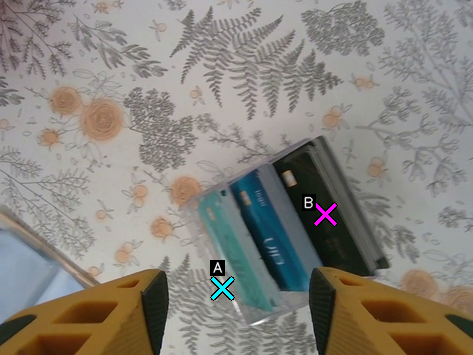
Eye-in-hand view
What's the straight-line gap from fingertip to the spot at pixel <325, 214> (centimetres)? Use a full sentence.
Measured at the fingertips, my distance to the spot at pixel <325, 214> is 11.0 centimetres.
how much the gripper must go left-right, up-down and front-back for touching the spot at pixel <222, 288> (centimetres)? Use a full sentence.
My fingers reach the spot at pixel <222, 288> once I move 1.3 centimetres left, 13.0 centimetres down and 11.7 centimetres forward.
